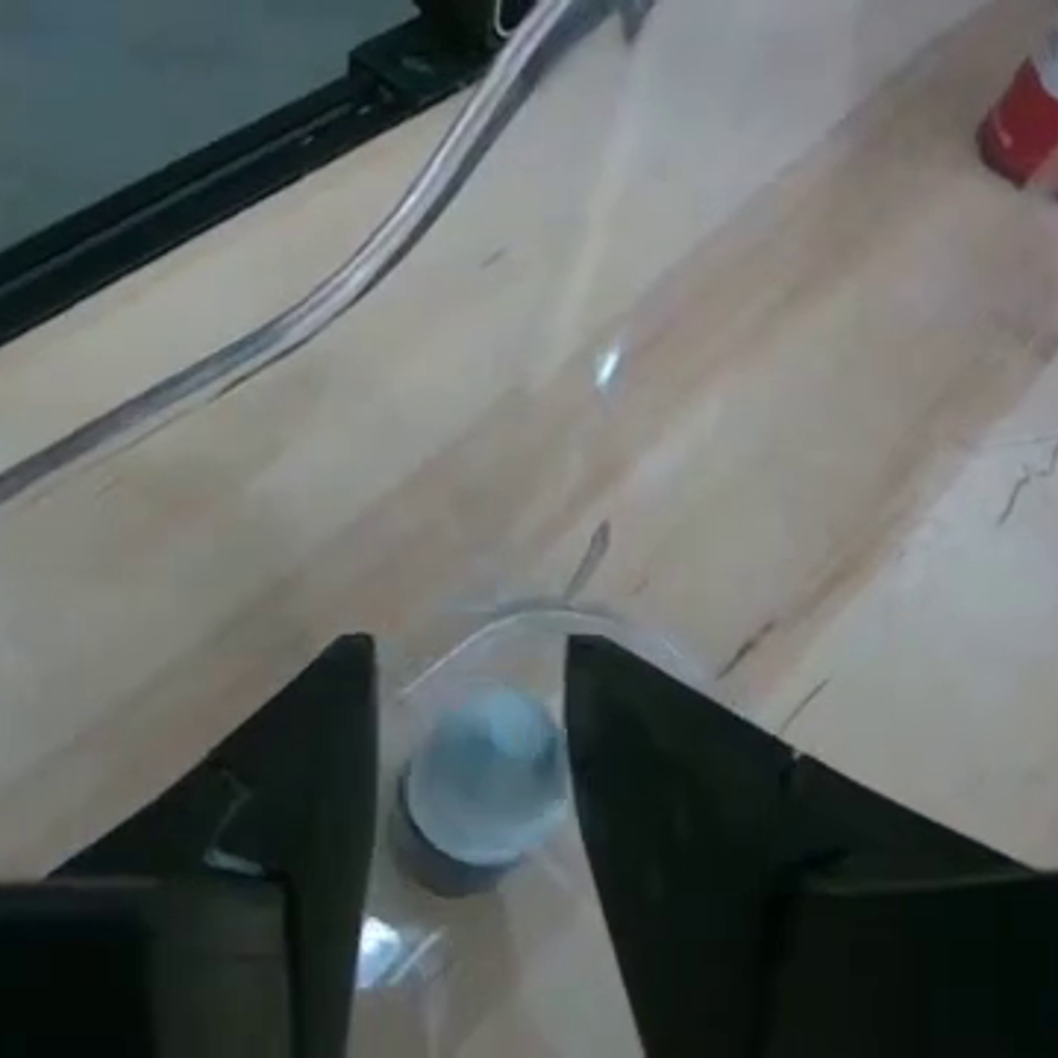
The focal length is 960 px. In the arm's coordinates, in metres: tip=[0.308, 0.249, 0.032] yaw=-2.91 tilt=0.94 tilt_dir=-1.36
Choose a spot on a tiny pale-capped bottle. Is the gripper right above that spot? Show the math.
Tiny pale-capped bottle: pixel (486, 780)
Where the gripper would land: (473, 748)
Offset right in the picture ≈ 0.002 m
Offset up in the picture ≈ -0.005 m
Picture right, in the arm's axes = (cos(yaw), sin(yaw)) = (cos(-2.91), sin(-2.91)) = (-0.973, -0.230)
Picture up, in the arm's axes = (-sin(yaw), cos(yaw)) = (0.230, -0.973)
Move = offset right · picture right + offset up · picture up = 0.002 · (-0.973, -0.230) + (-0.005) · (0.230, -0.973) = (-0.003, 0.004) m
Target = tip + move = (0.308, 0.249) + (-0.003, 0.004) = (0.305, 0.253) m
Length of the move = √((-0.003)² + 0.004²) = 0.005 m
Lined up (within 0.02 m)? 0.005 < 0.02, so yes
